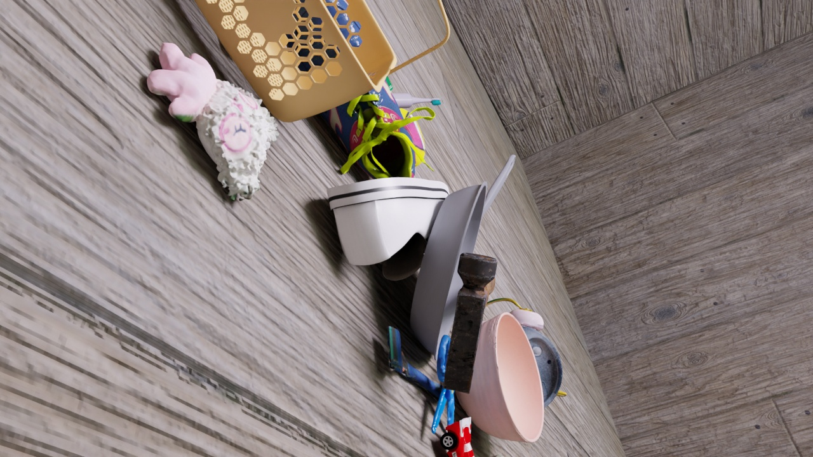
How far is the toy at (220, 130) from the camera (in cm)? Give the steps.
Endpoints: (159, 51), (259, 184)
Physical size ≈ 11.8 cm
Size in pixels = √((259 - 159)² + (184 - 51)²) = 166 px
Focal length ≈ 580 px
Depth = focal length × physical size / size in pixels = 580 × 11.8 / 166 = 41.2 cm
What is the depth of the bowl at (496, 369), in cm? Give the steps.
Endpoints: (506, 312), (506, 439)
Physical size ≈ 15.4 cm
Size in pixels = 439 - 312 = 127 px
Depth = focal length × physical size / size in pixels = 580 × 15.4 / 127 = 70.3 cm
